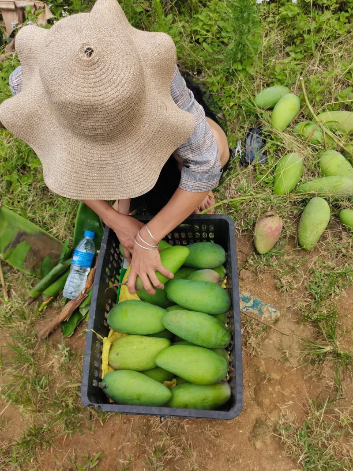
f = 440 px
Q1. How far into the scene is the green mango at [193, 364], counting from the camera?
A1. 3 feet

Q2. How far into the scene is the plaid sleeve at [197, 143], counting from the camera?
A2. 3 feet

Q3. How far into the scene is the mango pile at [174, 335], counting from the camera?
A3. 3 feet

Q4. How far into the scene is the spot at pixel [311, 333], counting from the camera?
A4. 4 feet

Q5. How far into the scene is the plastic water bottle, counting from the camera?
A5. 5 feet

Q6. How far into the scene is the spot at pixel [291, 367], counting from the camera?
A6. 4 feet

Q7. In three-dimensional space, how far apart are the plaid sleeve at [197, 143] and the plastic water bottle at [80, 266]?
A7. 2 feet

